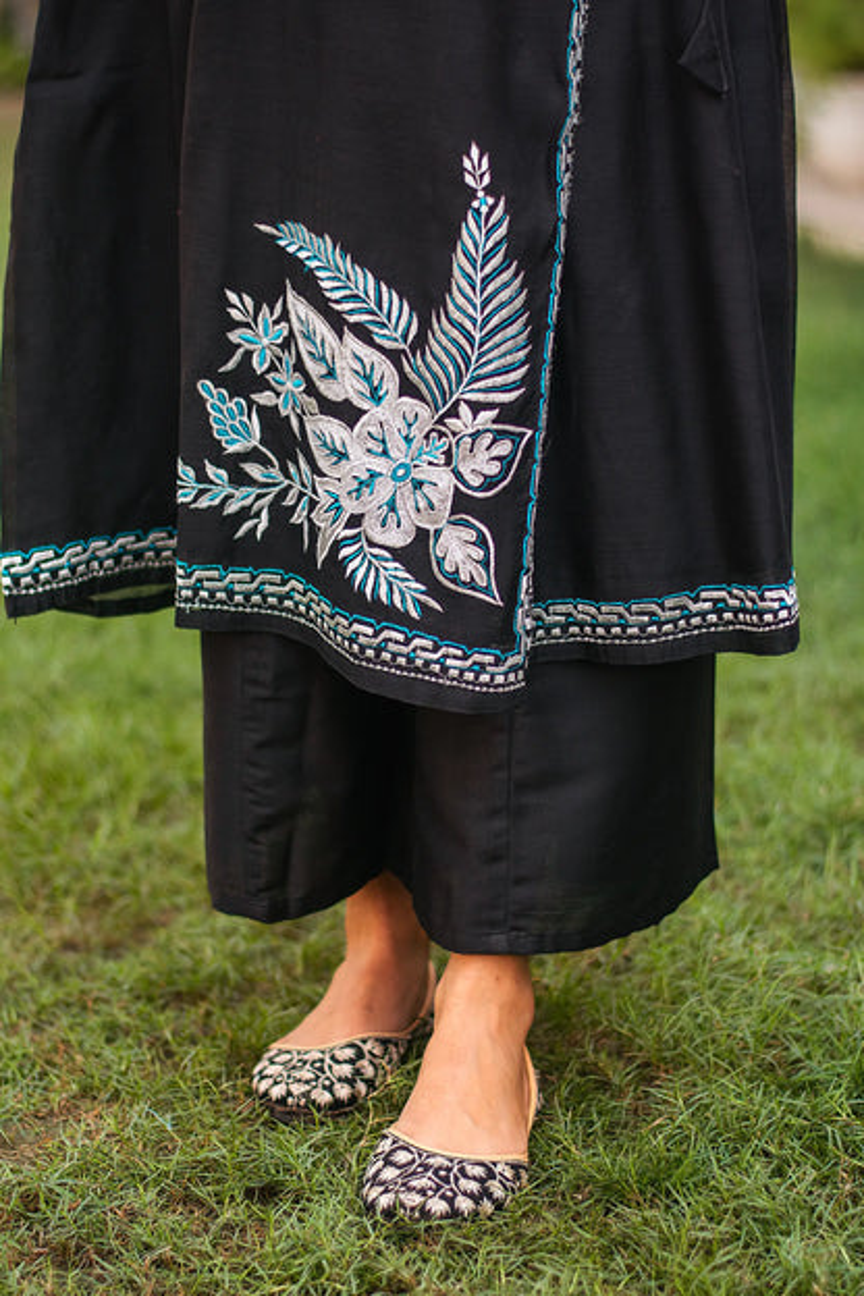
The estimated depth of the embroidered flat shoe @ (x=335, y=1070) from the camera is 137 cm.
